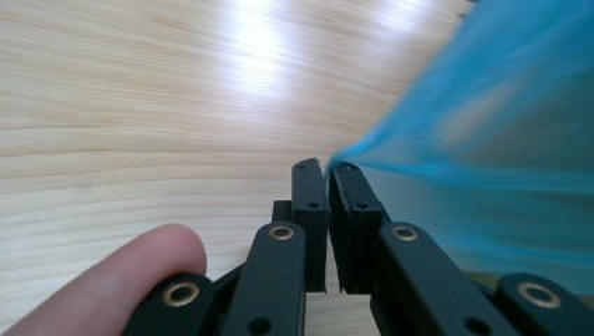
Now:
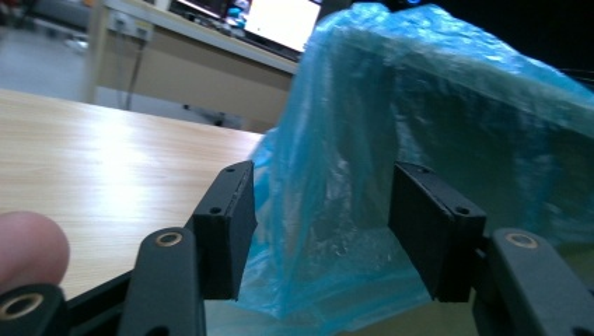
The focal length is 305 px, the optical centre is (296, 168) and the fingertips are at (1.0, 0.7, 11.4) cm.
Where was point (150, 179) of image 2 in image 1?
[304, 16]
